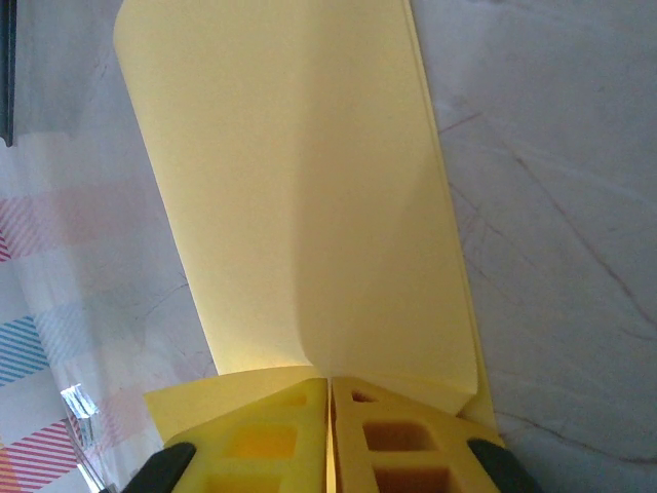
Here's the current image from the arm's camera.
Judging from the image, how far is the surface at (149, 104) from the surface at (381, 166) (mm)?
88 millimeters.
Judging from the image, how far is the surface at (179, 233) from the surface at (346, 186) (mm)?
76 millimeters.
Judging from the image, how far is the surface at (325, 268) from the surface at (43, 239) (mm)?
319 millimeters.
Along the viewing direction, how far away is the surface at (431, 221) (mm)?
64 millimeters.
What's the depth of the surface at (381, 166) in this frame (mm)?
68 millimeters.
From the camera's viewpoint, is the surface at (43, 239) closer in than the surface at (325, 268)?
No.
